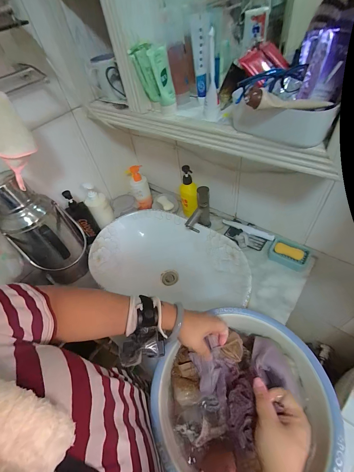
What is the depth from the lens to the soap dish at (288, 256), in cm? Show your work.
Edges: (270, 245), (307, 262)
True size across the view ~ 13.7 cm
Apparent size = sqrt((307 - 270)**2 + (262 - 245)**2) = 41 px
Focal length ~ 230 px
Depth = focal length * true size / apparent size = 230 * 13.7 / 41 = 76.9 cm
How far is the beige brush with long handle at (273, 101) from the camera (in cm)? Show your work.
Edges: (248, 89), (330, 106)
True size across the view ~ 13.3 cm
Apparent size = sqrt((330 - 248)**2 + (106 - 89)**2) = 84 px
Depth = focal length * true size / apparent size = 230 * 13.3 / 84 = 36.4 cm
